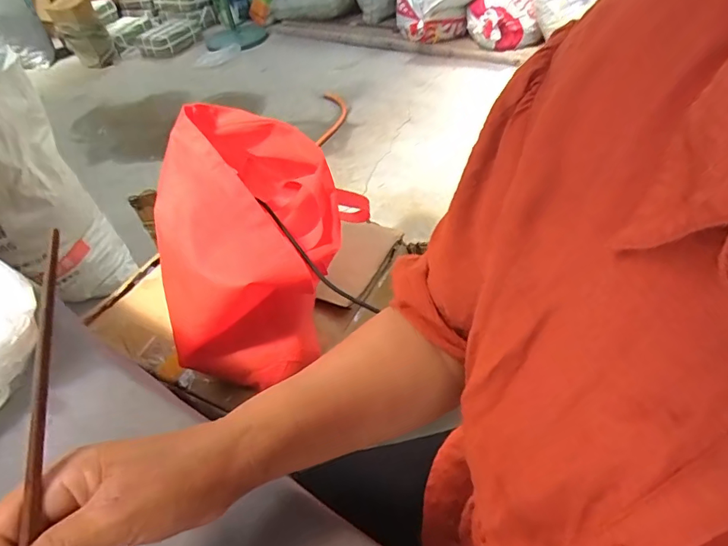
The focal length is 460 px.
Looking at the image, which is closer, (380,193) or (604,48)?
(604,48)

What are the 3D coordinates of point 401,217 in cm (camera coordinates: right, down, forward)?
(14.6, -21.4, 178.9)

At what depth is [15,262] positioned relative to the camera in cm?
133.7

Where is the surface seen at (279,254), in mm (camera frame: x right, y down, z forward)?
(-102, -22, 557)

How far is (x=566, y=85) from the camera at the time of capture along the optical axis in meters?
0.214

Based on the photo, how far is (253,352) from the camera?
61.7 centimetres

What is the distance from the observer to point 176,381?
2.211 ft

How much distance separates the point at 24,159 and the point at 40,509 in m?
1.218

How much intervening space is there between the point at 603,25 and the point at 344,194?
482 mm

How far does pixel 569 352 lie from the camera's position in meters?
0.217

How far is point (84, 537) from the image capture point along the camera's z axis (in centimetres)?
20.7

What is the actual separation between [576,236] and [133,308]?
0.773 m

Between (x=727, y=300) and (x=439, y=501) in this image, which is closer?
(x=727, y=300)

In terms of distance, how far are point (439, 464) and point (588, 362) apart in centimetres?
33.7

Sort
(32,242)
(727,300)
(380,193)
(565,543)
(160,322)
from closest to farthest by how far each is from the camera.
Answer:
(727,300) < (565,543) < (160,322) < (32,242) < (380,193)

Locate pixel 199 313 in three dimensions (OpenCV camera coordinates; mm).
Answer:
(-196, 48, 551)

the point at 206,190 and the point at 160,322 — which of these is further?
the point at 160,322

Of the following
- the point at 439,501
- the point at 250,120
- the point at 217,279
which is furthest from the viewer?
the point at 250,120

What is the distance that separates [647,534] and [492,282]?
128mm

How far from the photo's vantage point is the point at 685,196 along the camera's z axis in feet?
0.541

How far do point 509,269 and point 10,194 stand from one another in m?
1.442

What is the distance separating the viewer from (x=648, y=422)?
0.622 feet

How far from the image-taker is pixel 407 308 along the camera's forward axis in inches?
13.35
